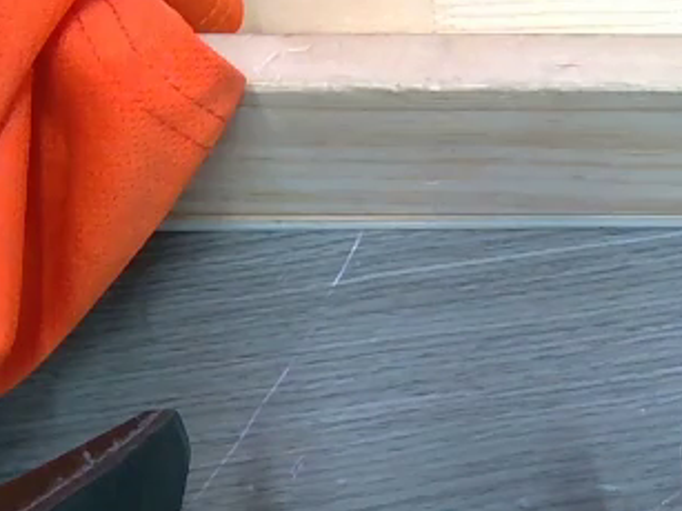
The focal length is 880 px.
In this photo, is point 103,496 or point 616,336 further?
point 616,336

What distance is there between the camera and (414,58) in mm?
189

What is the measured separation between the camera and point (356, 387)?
0.205 meters

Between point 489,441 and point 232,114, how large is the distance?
9.1 centimetres

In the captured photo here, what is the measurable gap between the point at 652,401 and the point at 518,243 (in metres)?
0.053

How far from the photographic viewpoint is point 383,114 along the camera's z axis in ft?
0.637

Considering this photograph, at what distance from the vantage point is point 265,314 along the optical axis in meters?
0.218

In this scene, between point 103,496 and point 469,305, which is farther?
point 469,305

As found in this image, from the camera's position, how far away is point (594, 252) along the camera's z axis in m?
0.219

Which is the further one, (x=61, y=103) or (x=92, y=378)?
(x=92, y=378)

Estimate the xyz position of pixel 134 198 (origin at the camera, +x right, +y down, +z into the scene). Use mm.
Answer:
(-40, -11, 179)

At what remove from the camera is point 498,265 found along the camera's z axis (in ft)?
0.719

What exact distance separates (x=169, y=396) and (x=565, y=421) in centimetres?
9.3

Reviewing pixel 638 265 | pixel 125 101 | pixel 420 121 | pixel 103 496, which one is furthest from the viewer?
pixel 638 265

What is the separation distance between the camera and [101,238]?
180mm

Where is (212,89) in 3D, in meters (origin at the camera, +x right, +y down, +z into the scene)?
(-0.025, -0.032, 0.179)

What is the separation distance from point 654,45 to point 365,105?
6.4 cm

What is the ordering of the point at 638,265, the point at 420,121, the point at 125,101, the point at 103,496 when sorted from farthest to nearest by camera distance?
the point at 638,265 > the point at 420,121 > the point at 125,101 > the point at 103,496

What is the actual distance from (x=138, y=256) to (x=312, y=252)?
0.145ft

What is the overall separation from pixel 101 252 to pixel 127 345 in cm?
4.3

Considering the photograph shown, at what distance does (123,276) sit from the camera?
0.747 feet

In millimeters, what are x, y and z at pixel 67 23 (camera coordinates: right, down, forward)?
(-50, -43, 173)

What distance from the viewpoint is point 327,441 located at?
19.9cm
